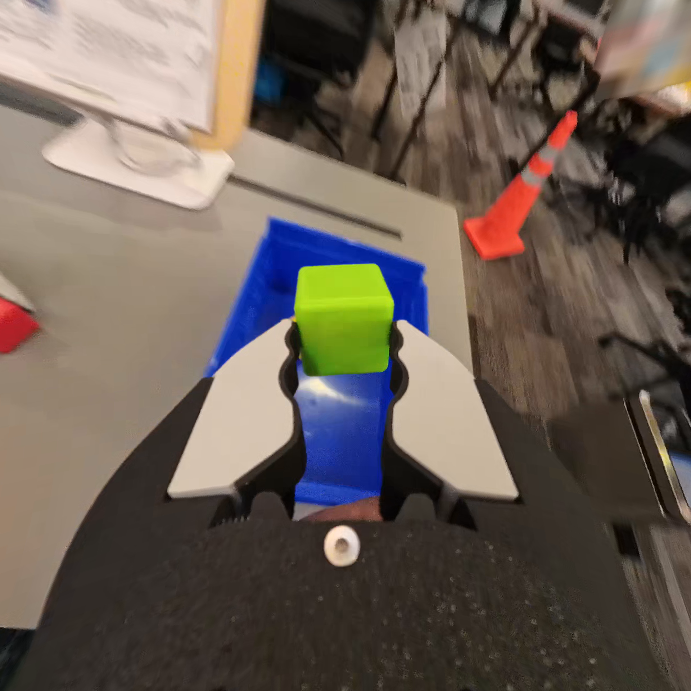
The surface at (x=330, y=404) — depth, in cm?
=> The depth is 36.5 centimeters.
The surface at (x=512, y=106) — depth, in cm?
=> The depth is 336.5 centimeters.
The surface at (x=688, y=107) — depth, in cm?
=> The depth is 174.5 centimeters.
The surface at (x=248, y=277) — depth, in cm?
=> The depth is 29.9 centimeters.
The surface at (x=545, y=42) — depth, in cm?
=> The depth is 310.7 centimeters.
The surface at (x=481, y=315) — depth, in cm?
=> The depth is 156.4 centimeters.
